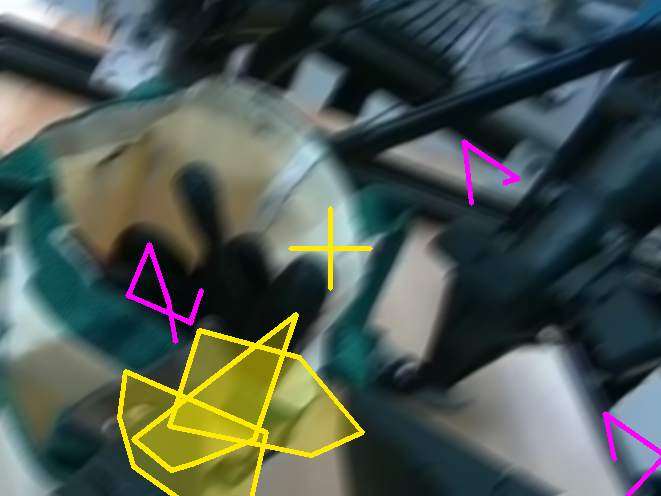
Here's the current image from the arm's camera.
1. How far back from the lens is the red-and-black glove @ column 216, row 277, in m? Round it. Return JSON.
{"answer_m": 0.25}
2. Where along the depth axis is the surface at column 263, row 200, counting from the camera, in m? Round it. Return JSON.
{"answer_m": 0.28}
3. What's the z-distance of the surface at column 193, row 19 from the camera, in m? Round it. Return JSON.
{"answer_m": 0.52}
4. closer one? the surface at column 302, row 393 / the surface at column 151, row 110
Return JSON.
{"answer": "surface at column 302, row 393"}
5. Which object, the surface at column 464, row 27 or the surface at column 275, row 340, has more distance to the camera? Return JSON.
{"answer": "surface at column 464, row 27"}
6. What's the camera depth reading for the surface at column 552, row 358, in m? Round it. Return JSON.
{"answer_m": 0.57}
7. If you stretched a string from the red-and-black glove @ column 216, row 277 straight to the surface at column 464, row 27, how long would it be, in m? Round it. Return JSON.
{"answer_m": 0.81}
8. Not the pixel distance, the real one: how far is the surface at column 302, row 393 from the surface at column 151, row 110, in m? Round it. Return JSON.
{"answer_m": 0.13}
